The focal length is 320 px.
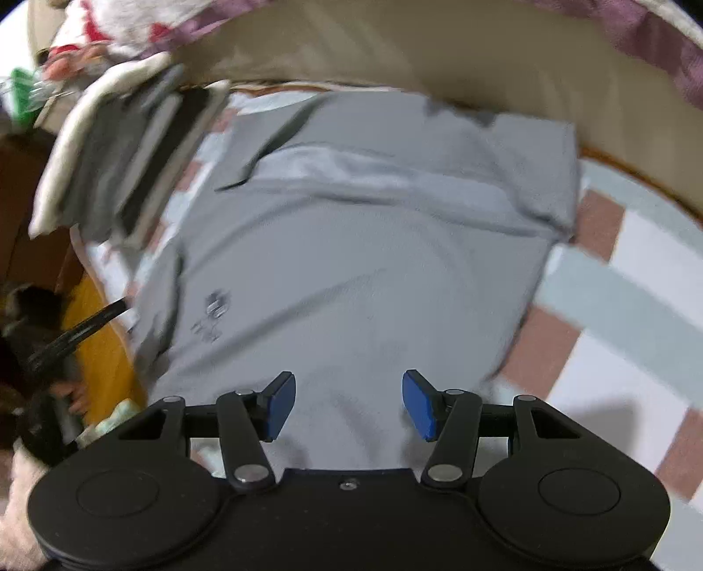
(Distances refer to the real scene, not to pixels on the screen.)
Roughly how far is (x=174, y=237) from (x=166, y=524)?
569 millimetres

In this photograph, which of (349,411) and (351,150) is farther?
(351,150)

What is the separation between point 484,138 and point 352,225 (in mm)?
173

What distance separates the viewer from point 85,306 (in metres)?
0.740

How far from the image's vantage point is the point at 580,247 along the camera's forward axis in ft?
0.752

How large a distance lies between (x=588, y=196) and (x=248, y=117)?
0.535m

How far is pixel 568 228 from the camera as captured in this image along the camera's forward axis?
0.231 meters

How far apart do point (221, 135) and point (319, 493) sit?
0.633 m

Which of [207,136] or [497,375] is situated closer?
[497,375]

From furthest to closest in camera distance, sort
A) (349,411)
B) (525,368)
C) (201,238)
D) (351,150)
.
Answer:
(201,238), (351,150), (349,411), (525,368)

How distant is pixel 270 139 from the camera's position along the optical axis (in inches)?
17.51

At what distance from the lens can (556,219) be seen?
9.33 inches

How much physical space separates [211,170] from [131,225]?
19.0cm

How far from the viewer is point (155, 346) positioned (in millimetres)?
445

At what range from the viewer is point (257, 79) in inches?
20.46

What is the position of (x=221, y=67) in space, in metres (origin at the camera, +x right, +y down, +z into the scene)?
(-0.255, -0.488, 0.506)

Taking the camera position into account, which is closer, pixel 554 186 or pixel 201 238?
pixel 554 186

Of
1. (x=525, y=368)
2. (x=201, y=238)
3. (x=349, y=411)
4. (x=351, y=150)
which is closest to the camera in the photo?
(x=525, y=368)

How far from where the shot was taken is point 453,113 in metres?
0.313

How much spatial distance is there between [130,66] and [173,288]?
1.315 ft

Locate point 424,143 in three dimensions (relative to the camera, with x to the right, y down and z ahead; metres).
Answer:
(0.086, -0.179, 0.323)

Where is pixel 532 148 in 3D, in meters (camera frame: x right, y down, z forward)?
(0.187, -0.158, 0.263)

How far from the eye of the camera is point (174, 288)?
1.525 ft
